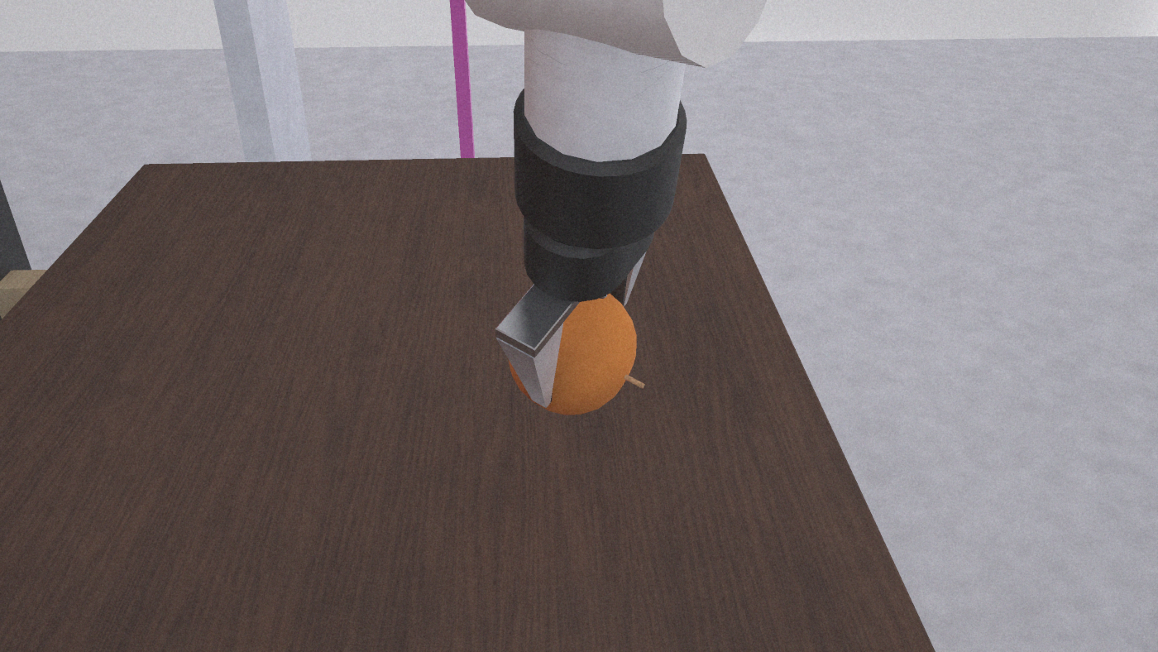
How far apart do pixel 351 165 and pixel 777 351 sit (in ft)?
1.609

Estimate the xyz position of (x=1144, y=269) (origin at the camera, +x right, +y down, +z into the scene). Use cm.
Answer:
(140.9, -14.1, 230.7)

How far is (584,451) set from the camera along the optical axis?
21.16 inches

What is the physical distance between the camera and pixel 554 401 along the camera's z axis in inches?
17.01

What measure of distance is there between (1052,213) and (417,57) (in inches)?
100.13

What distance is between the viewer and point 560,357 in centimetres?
42.0

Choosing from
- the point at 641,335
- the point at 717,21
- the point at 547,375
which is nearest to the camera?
the point at 717,21

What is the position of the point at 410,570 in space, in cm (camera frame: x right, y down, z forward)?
(-8.3, 12.1, 45.9)

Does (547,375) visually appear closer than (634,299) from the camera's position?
Yes

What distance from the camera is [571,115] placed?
301 mm

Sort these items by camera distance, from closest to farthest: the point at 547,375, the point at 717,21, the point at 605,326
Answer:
the point at 717,21 < the point at 547,375 < the point at 605,326

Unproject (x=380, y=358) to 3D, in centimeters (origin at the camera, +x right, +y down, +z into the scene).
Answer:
(-13.3, 2.2, 62.0)

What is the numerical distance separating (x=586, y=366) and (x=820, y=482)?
0.175 metres

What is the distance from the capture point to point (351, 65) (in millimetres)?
3812

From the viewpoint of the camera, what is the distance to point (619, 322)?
431 mm

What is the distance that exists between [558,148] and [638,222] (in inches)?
1.70

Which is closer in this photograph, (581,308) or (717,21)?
(717,21)

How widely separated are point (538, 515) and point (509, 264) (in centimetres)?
28.7

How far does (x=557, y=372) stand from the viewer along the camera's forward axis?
1.384ft

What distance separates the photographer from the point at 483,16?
291 mm

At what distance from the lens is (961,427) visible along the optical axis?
176.3cm

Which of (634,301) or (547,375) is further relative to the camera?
(634,301)

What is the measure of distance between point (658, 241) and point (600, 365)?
362 mm
